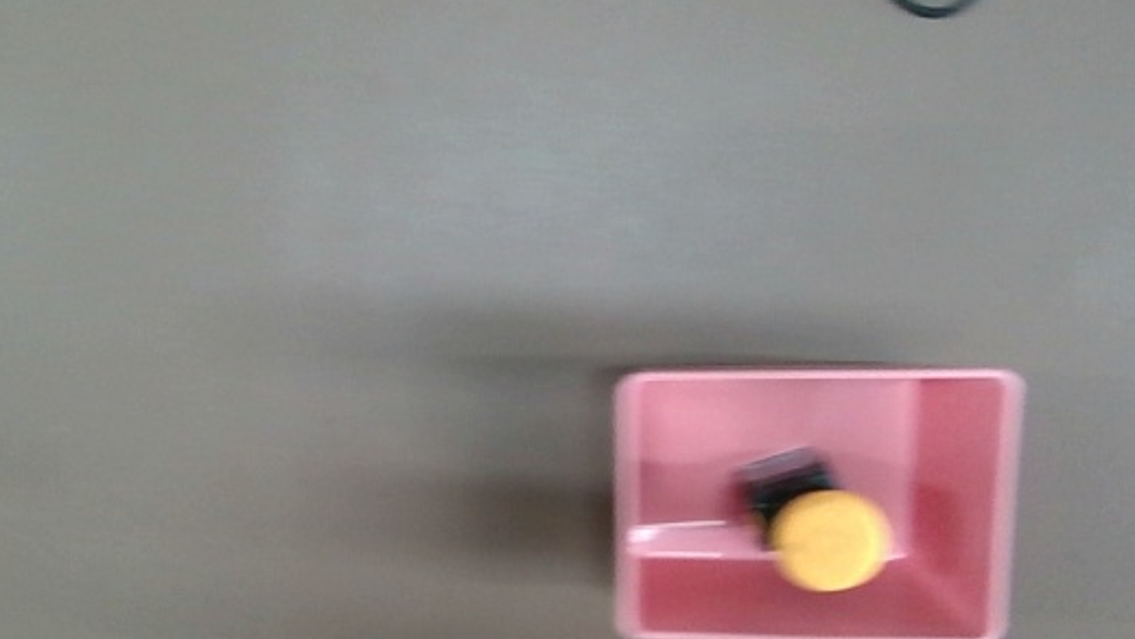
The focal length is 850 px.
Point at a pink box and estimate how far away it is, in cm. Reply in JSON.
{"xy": [917, 440], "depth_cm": 38.1}
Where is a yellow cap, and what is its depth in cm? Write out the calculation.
Location: (829, 535)
Edge pixels: (777, 554), (888, 526)
Size in pixels = sqrt((888 - 777)^2 + (554 - 526)^2) = 114 px
Real size ≈ 4.0 cm
Distance from the camera = focal length * real size / size in pixels = 850 * 4.0 / 114 = 29.8 cm
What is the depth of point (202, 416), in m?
0.42
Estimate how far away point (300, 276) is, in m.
0.41
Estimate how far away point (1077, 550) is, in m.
0.38
